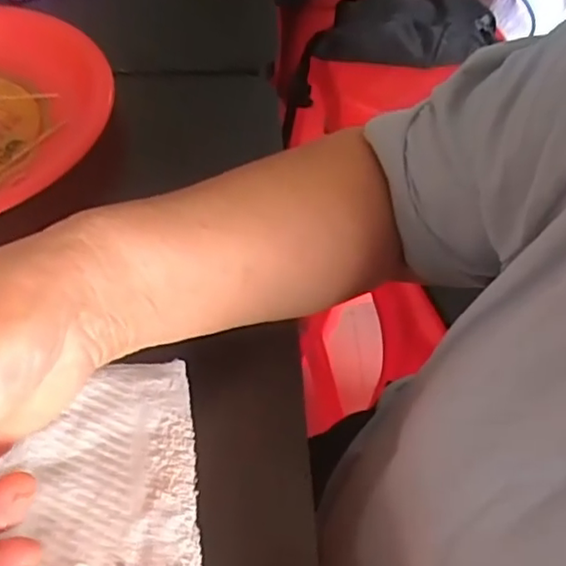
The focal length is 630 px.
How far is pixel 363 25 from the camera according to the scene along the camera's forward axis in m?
0.912

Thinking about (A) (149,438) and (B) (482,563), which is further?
(A) (149,438)

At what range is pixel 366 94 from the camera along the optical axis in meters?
0.968

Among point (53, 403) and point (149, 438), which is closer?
point (53, 403)

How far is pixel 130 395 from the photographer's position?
0.313 metres

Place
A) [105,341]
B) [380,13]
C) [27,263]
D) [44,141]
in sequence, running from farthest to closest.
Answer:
[380,13] → [44,141] → [105,341] → [27,263]

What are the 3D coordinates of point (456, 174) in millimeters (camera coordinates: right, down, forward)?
(79, -49, 290)

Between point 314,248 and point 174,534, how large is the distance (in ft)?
0.476

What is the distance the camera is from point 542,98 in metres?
0.253

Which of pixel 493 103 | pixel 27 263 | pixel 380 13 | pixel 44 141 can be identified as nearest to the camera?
pixel 27 263

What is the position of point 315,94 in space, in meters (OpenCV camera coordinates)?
(0.054, -0.318, 1.069)

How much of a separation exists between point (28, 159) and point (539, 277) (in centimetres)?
32.8

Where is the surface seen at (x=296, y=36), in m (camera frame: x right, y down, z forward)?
(0.025, -0.473, 1.220)

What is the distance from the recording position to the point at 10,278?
0.674 feet

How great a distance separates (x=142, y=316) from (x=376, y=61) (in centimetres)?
79.4

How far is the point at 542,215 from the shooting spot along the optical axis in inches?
10.04

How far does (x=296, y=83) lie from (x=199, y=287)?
843 millimetres

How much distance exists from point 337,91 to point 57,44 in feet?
1.929

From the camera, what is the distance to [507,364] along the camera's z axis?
0.247 meters

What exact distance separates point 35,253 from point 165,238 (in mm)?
55

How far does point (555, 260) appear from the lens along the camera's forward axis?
24.7 cm

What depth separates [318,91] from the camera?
1062 millimetres

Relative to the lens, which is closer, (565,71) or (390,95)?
(565,71)
